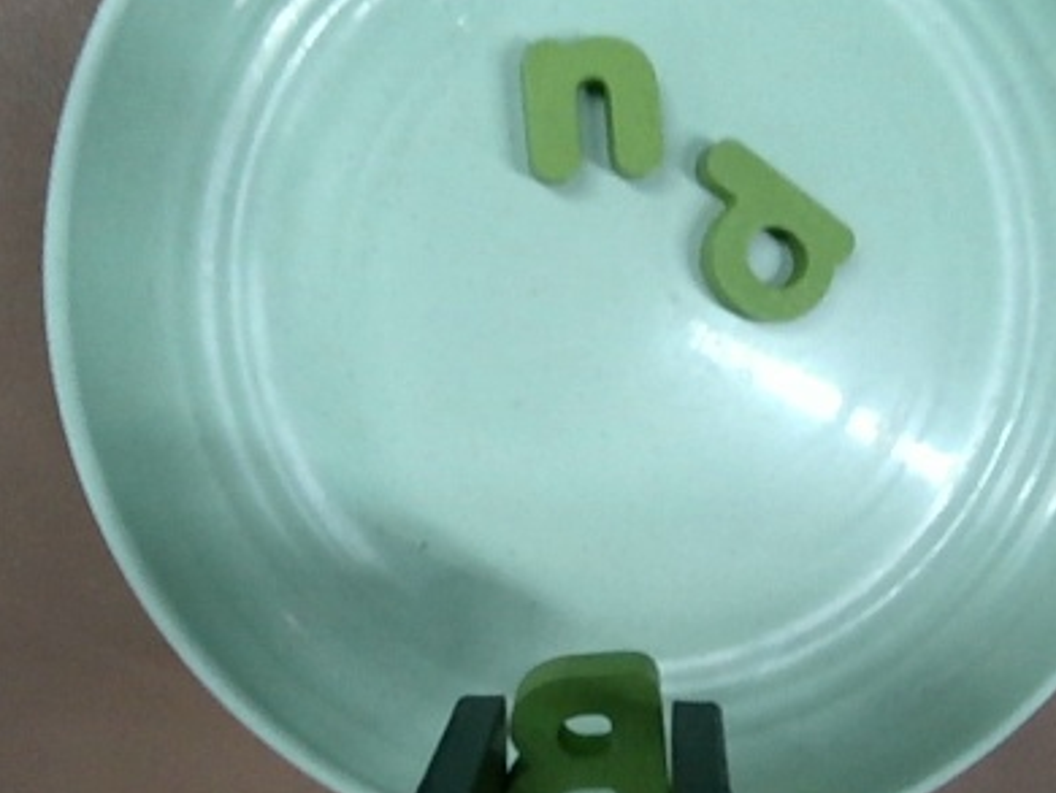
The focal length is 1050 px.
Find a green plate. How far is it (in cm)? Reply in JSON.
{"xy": [431, 423], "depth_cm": 18.6}
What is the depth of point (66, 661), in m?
0.182
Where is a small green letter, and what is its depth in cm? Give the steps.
Pixel: (586, 788)
Edges: (515, 763), (664, 763)
Apparent span = 664 - 515 = 149 px
True span ~ 2.0 cm
Distance from the camera = focal length * true span / apparent span = 1050 * 2.0 / 149 = 14.1 cm
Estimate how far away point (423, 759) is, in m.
0.178
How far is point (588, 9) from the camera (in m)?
0.184
